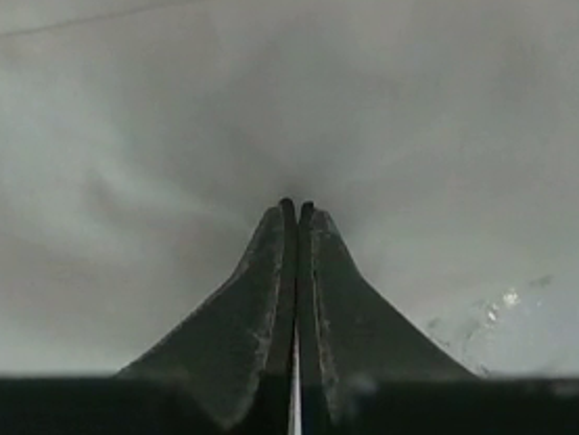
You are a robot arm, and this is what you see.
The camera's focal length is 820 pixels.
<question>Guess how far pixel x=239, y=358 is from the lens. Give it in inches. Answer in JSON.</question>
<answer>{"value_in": 3.3}</answer>
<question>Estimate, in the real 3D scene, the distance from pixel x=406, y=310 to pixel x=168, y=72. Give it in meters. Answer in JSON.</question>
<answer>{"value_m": 0.069}</answer>
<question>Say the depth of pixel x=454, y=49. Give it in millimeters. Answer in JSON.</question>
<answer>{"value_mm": 154}</answer>
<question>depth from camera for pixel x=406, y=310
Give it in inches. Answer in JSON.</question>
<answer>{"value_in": 6.8}</answer>
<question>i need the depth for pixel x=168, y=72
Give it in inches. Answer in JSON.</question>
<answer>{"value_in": 6.1}</answer>
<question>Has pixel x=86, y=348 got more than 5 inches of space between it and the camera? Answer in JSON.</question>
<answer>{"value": true}</answer>
